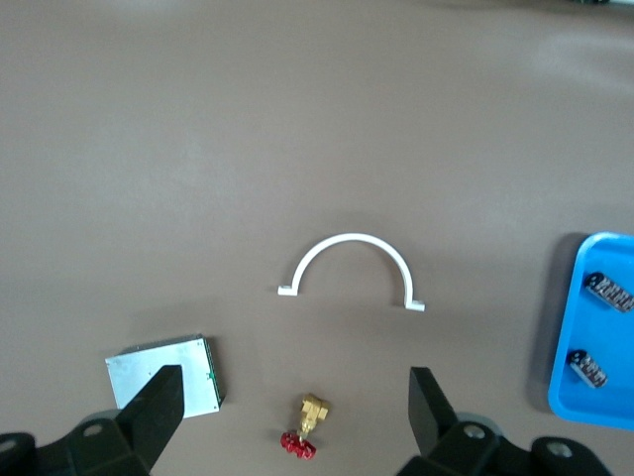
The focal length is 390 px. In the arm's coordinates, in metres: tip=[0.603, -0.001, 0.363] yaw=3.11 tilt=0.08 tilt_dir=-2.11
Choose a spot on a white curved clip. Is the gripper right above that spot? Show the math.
White curved clip: pixel (291, 290)
Spot straight below the gripper: (303, 281)
Offset right in the image ≈ -0.016 m
Offset up in the image ≈ -0.008 m
Image right, in the arm's axes = (cos(yaw), sin(yaw)) = (cos(3.11), sin(3.11)) = (-1.000, 0.032)
Image up, in the arm's axes = (-sin(yaw), cos(yaw)) = (-0.032, -1.000)
Move = offset right × image right + offset up × image up = -0.016 × (-1.000, 0.032) + (-0.008) × (-0.032, -1.000) = (0.016, 0.007) m
Goal = tip + move = (0.603, -0.001) + (0.016, 0.007) = (0.619, 0.006) m
Distance to move = √(0.016² + 0.007²) = 0.017 m
Lined up (within 0.02 m)? 0.017 < 0.02, so yes
